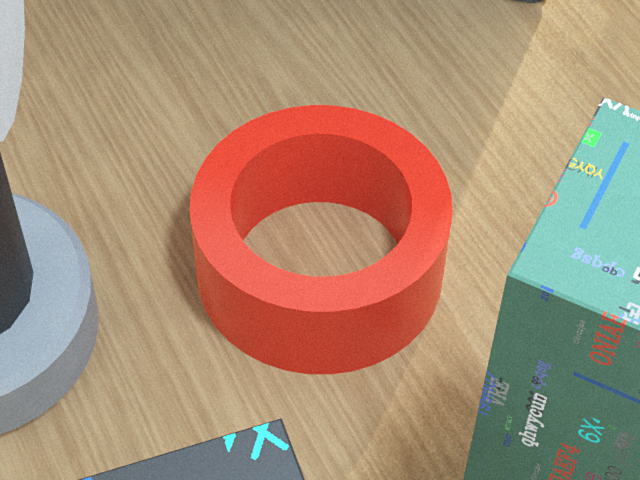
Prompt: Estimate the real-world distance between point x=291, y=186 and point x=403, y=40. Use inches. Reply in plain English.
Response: The 3D distance between point x=291, y=186 and point x=403, y=40 comes to 4.8 inches.

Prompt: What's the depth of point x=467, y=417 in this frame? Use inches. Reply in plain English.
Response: The camera's distance to point x=467, y=417 comes out to 21.8 inches.

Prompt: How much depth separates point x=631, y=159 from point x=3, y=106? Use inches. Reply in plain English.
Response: Point x=3, y=106 is farther from the camera than point x=631, y=159 by 2.9 inches.

